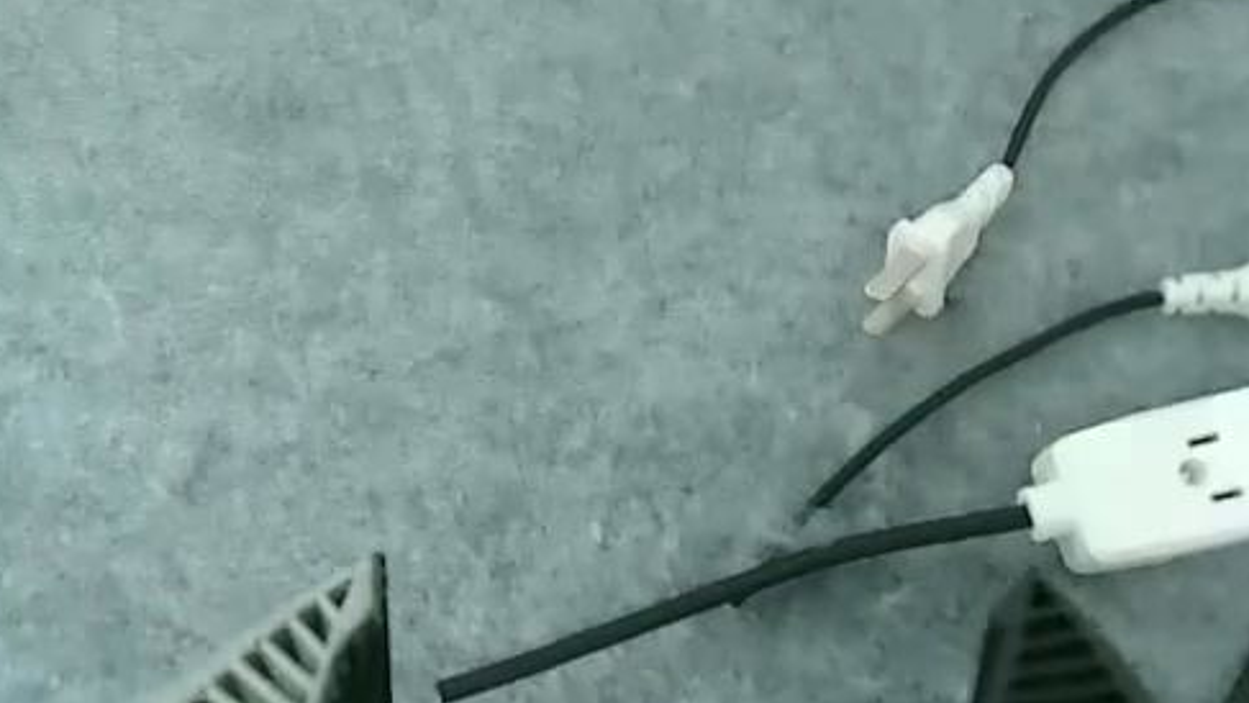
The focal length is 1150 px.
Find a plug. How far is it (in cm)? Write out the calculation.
Position in the image: (1201, 473)
Endpoints: (1154, 412), (1187, 551)
Size in the image = sqrt((1187 - 1154)^2 + (551 - 412)^2) = 143 px
Physical size: about 2.9 cm
Depth = focal length * physical size / size in the image = 1150 * 2.9 / 143 = 23.3 cm
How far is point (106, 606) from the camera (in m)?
0.268
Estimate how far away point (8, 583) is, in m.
0.272
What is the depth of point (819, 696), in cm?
24.9
